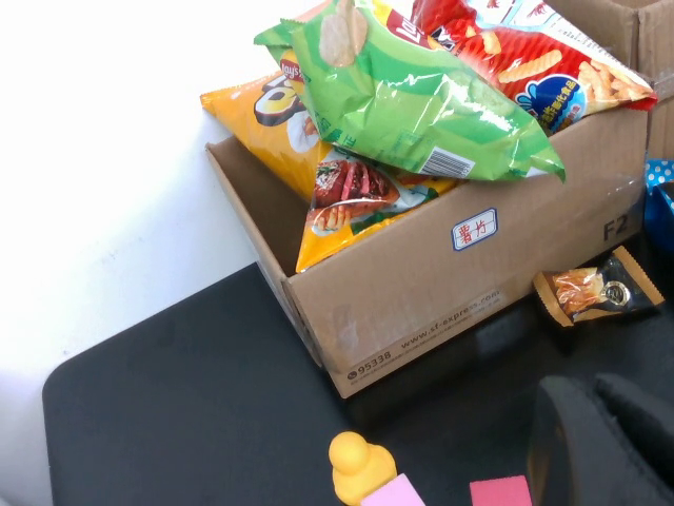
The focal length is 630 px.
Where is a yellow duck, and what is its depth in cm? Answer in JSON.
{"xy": [363, 466], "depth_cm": 44.9}
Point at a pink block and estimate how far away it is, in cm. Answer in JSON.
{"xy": [507, 490], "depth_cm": 41.6}
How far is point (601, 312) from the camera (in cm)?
50.8
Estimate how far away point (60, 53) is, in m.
0.495
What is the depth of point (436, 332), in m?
0.520
